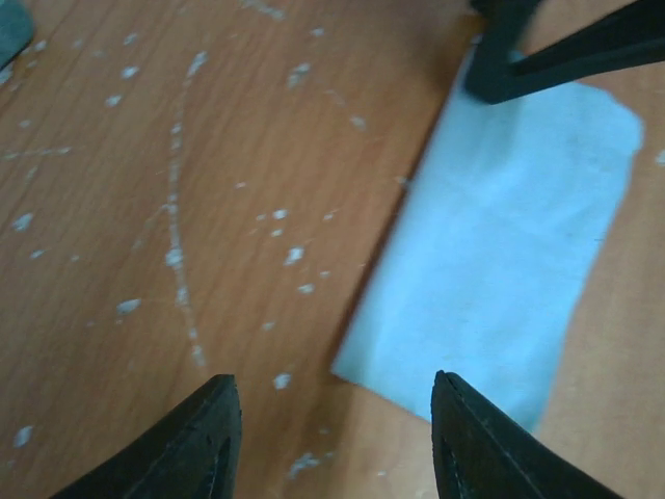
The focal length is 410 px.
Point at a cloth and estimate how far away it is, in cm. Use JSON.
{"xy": [521, 182], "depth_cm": 14.8}
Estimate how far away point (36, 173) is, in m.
0.138
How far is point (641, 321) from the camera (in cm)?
14.1
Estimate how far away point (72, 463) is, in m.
0.122
